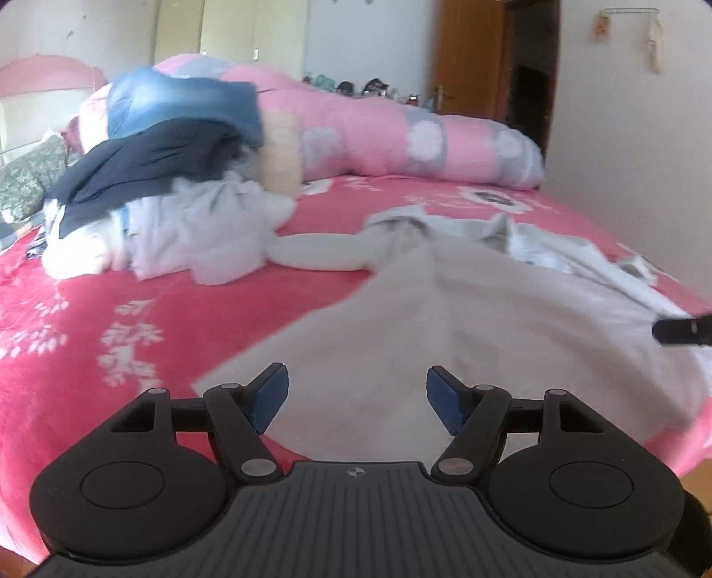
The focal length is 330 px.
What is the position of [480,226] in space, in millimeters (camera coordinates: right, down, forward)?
(225, -123, 580)

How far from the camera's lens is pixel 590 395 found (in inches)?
9.71

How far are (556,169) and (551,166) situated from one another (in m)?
0.060

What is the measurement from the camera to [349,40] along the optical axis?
2020 millimetres

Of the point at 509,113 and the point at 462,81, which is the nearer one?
the point at 462,81

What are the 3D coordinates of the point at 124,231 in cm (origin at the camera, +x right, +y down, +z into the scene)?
(-29.2, -7.7, 33.4)

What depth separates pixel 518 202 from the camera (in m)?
0.904

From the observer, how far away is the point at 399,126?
79.7 cm

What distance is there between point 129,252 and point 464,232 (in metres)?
0.538

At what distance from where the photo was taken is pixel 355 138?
2.505 feet

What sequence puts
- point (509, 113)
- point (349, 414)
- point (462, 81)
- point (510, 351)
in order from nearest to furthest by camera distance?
1. point (349, 414)
2. point (510, 351)
3. point (462, 81)
4. point (509, 113)

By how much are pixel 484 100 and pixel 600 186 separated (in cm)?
135.4

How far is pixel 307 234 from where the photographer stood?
505 millimetres

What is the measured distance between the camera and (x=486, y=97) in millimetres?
2303

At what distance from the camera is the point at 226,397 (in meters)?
0.090

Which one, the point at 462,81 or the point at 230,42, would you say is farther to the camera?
the point at 462,81

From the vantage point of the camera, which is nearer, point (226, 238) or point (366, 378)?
point (366, 378)

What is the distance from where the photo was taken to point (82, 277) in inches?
13.47

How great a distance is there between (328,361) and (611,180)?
1.920m

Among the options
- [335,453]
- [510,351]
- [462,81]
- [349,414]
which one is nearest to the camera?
[335,453]

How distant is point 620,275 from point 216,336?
2.010 ft

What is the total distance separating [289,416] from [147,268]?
27.9 centimetres

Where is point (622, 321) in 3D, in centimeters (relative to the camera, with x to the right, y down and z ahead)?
(37.2, 4.0, 36.1)
